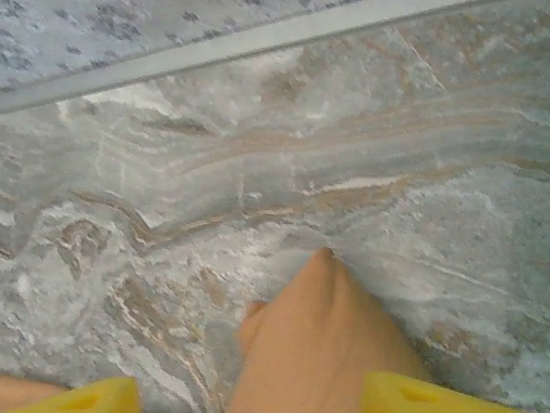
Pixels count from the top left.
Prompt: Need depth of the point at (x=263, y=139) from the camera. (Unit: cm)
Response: 35.9 cm

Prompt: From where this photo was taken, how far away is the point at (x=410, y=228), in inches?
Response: 12.4 in

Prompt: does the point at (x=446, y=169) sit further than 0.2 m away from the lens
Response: yes

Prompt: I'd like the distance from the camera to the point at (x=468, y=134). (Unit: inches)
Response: 12.4 in

